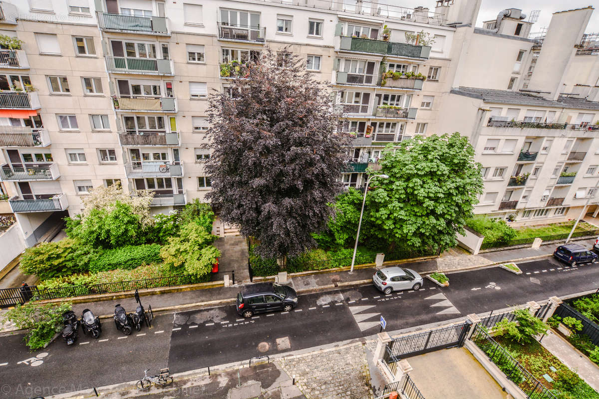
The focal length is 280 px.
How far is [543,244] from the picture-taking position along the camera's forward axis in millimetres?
27891

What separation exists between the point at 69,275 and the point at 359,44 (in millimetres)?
27948

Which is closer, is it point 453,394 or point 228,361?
point 453,394

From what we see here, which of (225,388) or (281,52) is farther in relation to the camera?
(281,52)

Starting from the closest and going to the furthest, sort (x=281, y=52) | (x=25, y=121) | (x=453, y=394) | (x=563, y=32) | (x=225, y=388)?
(x=453, y=394) < (x=225, y=388) < (x=281, y=52) < (x=25, y=121) < (x=563, y=32)

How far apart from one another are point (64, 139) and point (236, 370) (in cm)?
2192

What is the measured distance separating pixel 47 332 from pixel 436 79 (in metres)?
35.5

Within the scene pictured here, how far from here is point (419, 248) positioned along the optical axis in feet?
77.6

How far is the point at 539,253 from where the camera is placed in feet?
86.2

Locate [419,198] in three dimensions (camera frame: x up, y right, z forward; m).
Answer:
(0.05, 8.15, 18.84)

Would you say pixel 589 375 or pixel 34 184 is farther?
pixel 34 184

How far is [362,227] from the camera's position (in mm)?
22625

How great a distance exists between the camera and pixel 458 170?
1983 cm

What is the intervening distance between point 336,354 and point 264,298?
5091 millimetres

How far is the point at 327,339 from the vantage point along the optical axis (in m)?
15.9

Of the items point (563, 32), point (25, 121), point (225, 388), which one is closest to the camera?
point (225, 388)

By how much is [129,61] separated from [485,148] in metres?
30.5

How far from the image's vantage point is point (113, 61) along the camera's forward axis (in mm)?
20188

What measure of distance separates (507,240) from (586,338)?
11.9 metres

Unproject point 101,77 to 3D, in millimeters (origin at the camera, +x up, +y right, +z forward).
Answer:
(9239, -14982, 21016)

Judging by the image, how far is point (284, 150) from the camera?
50.8 feet

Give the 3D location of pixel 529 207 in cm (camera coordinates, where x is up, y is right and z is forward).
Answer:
(-90, 2506, 3020)

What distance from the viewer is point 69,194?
76.8ft
